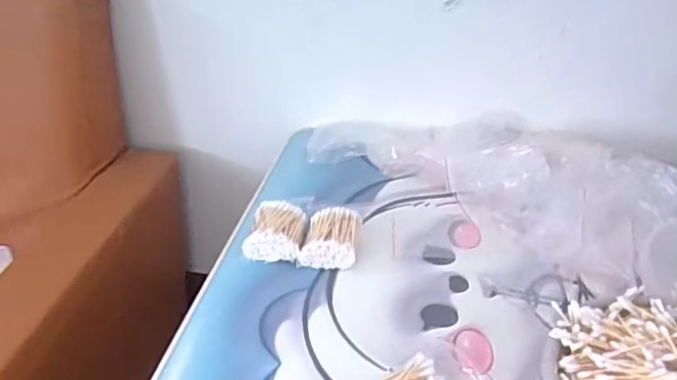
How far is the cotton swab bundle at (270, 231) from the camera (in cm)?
64.7
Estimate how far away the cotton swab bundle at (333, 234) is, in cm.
63.8
